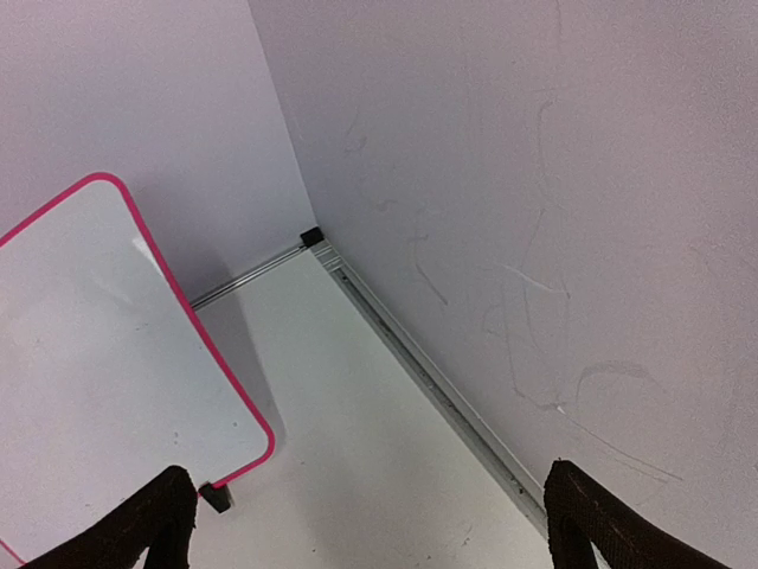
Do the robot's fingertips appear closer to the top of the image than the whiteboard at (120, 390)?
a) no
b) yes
a
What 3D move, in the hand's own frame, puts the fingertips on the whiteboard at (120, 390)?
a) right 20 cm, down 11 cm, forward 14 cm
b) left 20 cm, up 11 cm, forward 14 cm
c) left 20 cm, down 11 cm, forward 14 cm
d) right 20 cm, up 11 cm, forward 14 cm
c
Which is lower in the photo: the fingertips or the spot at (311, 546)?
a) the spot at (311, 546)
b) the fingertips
a
